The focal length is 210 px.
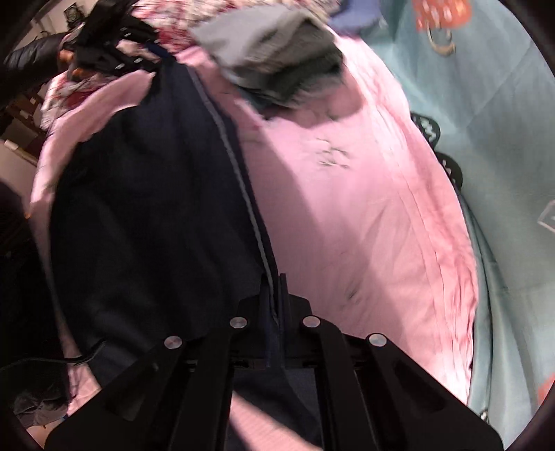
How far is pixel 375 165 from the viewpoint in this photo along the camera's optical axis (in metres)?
0.27

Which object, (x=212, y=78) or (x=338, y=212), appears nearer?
(x=338, y=212)

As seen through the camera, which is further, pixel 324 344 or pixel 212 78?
pixel 212 78

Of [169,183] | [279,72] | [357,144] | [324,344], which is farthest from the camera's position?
[357,144]

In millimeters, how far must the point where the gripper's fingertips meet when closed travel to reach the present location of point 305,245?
126

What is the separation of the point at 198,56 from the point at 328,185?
0.39 meters

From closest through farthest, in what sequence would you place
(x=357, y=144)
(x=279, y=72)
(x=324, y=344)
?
(x=324, y=344) → (x=279, y=72) → (x=357, y=144)

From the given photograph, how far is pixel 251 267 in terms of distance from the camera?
21.1 centimetres

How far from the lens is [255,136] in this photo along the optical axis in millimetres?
282

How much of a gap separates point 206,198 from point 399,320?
28.3cm

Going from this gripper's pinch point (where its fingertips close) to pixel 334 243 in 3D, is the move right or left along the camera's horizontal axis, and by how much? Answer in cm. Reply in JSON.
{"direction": "right", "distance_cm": 7.1}

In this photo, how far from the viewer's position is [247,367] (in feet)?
0.21

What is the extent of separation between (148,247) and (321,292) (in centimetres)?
20.9

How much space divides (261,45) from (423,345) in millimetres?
423

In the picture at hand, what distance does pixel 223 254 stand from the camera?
216 mm

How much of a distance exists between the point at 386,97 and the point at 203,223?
345 millimetres

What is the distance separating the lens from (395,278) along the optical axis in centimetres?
23.8

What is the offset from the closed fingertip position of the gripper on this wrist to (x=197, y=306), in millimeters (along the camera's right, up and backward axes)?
(-83, -46, -75)

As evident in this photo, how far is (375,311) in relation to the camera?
230mm

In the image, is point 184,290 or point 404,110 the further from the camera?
point 404,110

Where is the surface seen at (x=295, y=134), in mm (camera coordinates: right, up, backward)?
(29, 134, -283)

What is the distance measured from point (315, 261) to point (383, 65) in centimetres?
38.1

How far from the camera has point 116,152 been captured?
22.9cm

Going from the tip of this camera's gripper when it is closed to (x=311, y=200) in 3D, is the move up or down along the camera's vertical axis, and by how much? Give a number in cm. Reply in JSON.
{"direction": "up", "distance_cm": 7.1}

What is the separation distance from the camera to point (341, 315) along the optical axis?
0.23 meters

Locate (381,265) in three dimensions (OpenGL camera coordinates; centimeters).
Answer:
(13.3, -4.7, -24.2)

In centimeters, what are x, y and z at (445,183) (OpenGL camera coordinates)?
(24.1, 6.3, -22.5)
